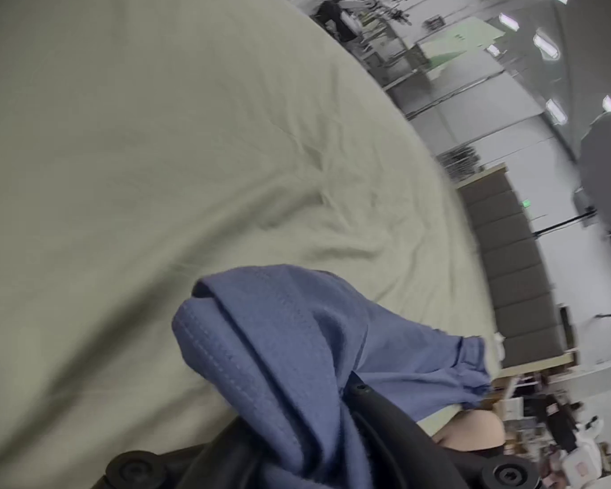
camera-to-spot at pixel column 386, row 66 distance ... 144.3 inches.
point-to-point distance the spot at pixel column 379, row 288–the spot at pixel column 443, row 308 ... 9.5 inches.
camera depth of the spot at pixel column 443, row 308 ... 17.5 inches.
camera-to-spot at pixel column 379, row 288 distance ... 11.9 inches.
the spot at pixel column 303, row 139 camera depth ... 12.1 inches.
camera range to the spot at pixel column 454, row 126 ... 107.3 inches.
